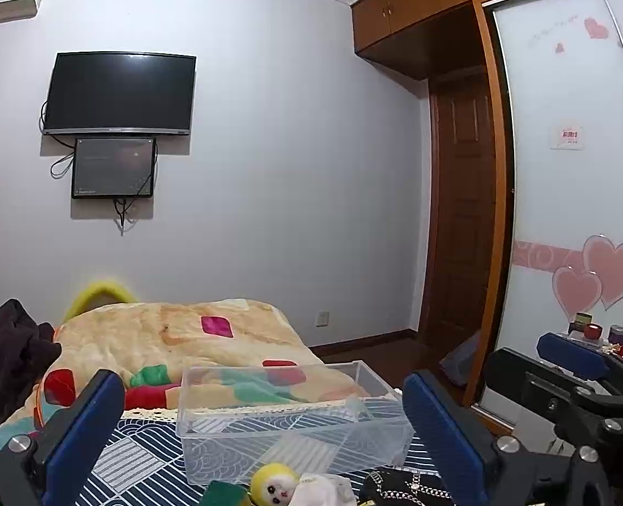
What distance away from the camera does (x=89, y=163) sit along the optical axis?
123.2 cm

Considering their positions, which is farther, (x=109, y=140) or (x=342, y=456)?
(x=109, y=140)

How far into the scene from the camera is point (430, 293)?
2418 mm

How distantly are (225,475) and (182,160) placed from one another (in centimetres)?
154.4

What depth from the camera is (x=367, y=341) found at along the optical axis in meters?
2.333

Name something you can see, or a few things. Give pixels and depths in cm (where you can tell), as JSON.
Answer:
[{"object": "quilt-covered bed", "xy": [183, 345], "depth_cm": 75.1}, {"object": "green sponge", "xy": [221, 503], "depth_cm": 22.2}, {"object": "clear plastic bin", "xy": [292, 421]}]

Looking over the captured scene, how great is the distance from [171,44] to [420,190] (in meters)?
1.981

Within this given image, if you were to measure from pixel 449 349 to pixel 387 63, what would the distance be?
209.7cm

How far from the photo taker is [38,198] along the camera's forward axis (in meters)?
1.169

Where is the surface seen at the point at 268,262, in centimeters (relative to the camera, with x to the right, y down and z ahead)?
(-24.1, 5.2, 186.0)

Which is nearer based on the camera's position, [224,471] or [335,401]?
[224,471]

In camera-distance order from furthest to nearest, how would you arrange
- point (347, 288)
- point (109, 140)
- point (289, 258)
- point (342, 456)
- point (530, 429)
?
point (347, 288) → point (289, 258) → point (109, 140) → point (530, 429) → point (342, 456)

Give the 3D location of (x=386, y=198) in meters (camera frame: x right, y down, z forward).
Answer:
(0.525, -0.382, 2.280)

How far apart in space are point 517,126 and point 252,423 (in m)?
1.485

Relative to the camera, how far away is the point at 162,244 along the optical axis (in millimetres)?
1536

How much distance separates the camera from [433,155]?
237.0 centimetres

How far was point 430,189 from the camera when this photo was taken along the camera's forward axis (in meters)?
2.412

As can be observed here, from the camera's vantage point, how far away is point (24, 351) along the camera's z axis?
1.736 feet
